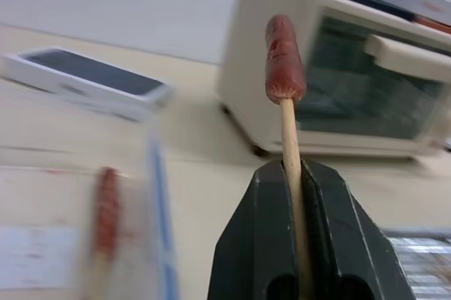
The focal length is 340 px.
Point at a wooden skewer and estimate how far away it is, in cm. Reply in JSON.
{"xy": [290, 136], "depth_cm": 10.1}
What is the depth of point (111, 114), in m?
0.388
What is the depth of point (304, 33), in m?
0.327
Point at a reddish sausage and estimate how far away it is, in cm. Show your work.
Location: (283, 60)
Edges: (266, 60), (300, 60)
Size in the image = 300 − 266 = 34 px
True size ≈ 1.3 cm
Depth = focal length × true size ÷ size in the image = 340 × 1.3 ÷ 34 = 13.0 cm
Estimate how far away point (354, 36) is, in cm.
34.8
